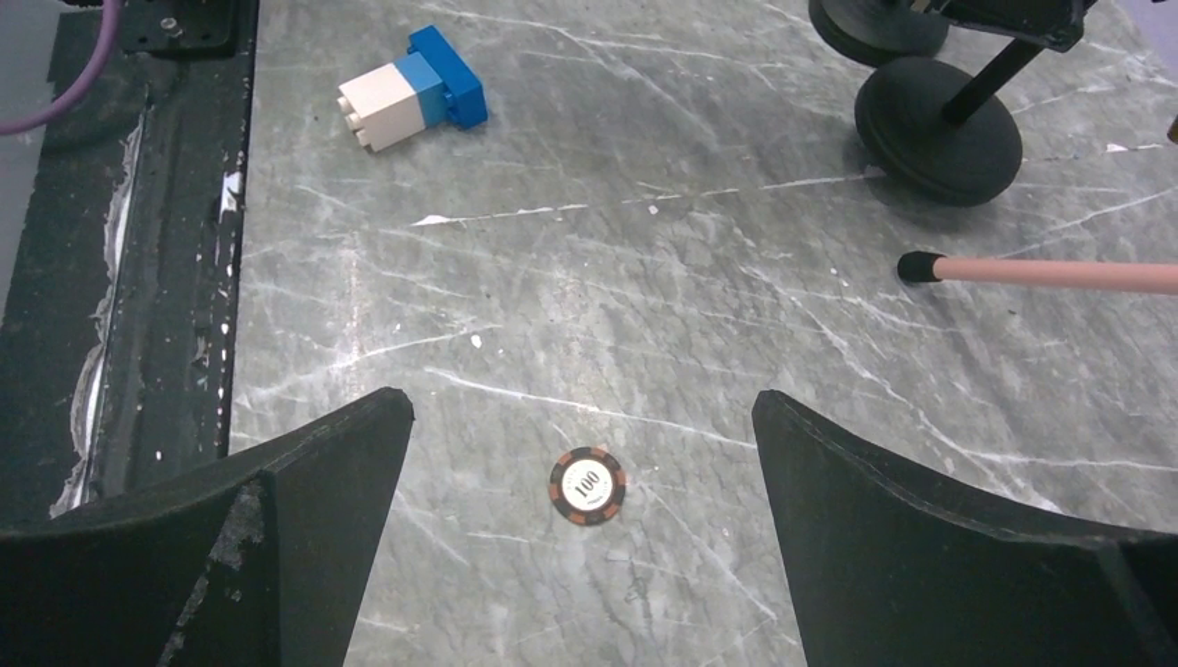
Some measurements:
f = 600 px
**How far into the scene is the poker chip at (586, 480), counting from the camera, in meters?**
0.319 m, roughly.

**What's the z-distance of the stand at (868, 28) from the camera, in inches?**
Close to 18.0 in.

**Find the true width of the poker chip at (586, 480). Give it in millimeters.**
That'd be about 39 mm.

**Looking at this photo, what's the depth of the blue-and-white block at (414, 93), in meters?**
It's roughly 0.378 m from the lens.

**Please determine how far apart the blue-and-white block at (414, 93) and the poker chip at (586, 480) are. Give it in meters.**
Somewhere around 0.260 m.

